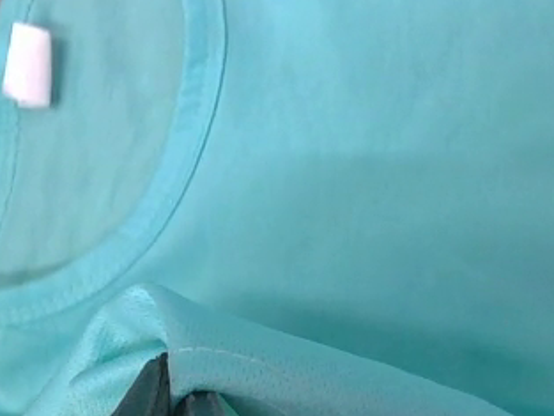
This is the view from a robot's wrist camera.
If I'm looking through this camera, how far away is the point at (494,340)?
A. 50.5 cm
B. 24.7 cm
B
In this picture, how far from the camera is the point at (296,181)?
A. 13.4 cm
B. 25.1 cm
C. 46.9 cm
B
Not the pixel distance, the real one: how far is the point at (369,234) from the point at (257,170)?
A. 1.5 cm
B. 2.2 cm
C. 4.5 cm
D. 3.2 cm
C
